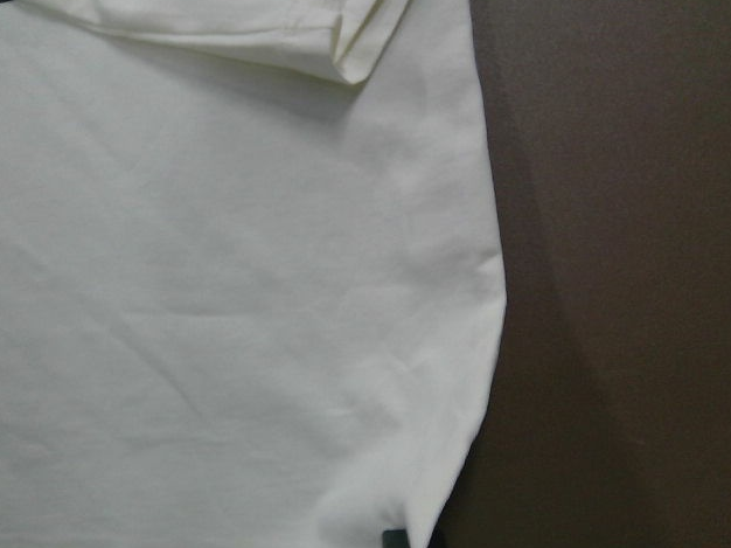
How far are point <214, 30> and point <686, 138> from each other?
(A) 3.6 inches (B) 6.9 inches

(B) 6.9 inches

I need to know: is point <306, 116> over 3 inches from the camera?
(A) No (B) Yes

(B) Yes

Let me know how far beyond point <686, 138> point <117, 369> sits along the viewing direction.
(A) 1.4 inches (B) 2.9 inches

(A) 1.4 inches

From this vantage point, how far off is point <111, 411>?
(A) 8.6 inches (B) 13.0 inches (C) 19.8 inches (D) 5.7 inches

(A) 8.6 inches

